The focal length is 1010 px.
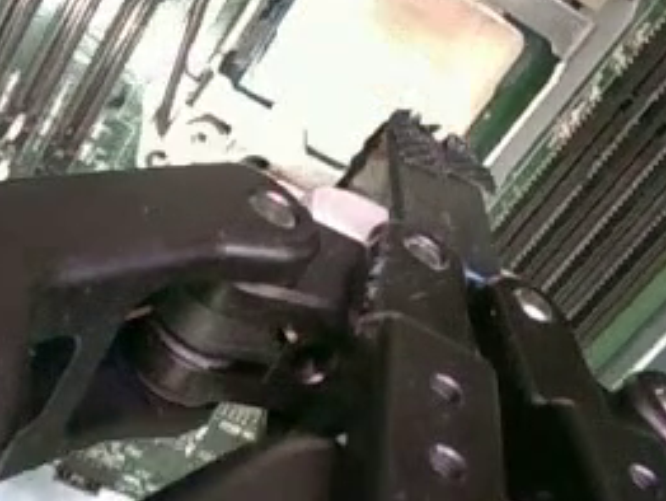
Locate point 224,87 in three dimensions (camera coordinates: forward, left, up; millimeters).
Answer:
(203, 22, 33)

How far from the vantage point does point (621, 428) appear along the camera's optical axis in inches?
3.95

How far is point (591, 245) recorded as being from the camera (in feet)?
0.748

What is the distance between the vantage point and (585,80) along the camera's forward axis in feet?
0.679

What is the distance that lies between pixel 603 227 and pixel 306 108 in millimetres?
74

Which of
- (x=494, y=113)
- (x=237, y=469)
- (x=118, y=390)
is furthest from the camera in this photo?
(x=494, y=113)

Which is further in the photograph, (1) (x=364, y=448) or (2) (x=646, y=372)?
(2) (x=646, y=372)

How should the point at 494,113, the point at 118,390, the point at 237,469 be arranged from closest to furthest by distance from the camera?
1. the point at 237,469
2. the point at 118,390
3. the point at 494,113

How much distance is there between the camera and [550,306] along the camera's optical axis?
0.423 feet

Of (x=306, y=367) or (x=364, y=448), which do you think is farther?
(x=306, y=367)

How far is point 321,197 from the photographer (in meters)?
0.133

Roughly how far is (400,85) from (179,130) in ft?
0.154

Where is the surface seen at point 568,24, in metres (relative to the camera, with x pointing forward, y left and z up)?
(0.195, -0.046, 0.044)

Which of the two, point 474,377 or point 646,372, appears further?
point 646,372

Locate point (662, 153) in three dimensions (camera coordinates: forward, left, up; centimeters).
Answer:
(21.6, -7.1, 2.1)

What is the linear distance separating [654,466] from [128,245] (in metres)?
0.054

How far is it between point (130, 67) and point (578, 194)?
3.92 inches

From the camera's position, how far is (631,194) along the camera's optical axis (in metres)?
0.221

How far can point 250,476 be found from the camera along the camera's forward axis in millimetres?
80

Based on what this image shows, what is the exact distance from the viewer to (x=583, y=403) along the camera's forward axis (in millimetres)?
105

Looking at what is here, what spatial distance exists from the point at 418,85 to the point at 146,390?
0.111 m

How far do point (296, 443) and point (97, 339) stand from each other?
2.3 cm

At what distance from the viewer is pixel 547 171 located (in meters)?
0.218
